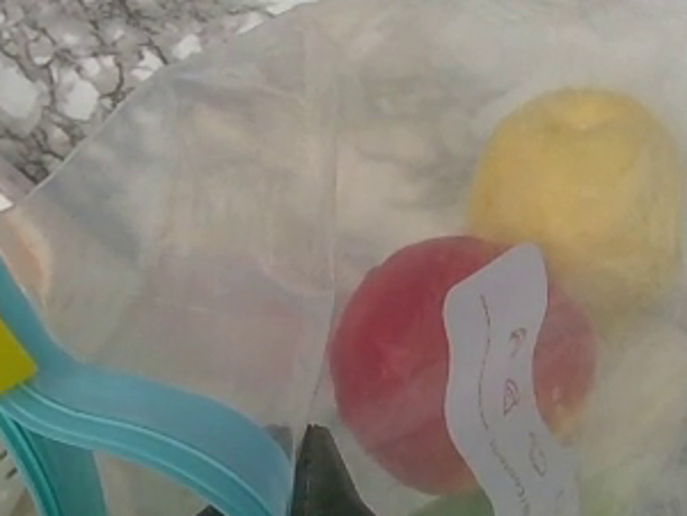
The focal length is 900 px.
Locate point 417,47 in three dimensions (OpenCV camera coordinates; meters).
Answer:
(0.033, -0.092, 0.405)

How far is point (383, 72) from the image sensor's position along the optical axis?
40.9 centimetres

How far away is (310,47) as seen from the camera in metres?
0.42

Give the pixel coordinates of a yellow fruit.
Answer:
[573, 189]

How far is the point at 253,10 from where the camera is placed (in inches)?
17.33

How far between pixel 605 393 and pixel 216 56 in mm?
239

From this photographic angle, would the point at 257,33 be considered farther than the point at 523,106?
Yes

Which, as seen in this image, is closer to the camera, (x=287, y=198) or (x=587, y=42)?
(x=587, y=42)

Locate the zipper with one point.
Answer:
(133,436)

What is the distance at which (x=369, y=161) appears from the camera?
406 mm

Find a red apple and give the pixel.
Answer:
(431, 356)

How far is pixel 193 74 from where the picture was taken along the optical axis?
0.44 meters

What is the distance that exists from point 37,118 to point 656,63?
31.4 centimetres

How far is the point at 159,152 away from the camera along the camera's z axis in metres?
0.43

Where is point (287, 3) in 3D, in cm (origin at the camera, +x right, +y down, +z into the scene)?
(-2.7, -11.9, 43.3)

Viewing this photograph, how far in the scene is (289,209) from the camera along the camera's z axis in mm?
411

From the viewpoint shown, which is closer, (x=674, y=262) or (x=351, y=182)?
(x=674, y=262)

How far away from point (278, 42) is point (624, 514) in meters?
0.26

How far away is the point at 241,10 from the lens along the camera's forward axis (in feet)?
1.45

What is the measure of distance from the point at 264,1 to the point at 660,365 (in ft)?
0.81
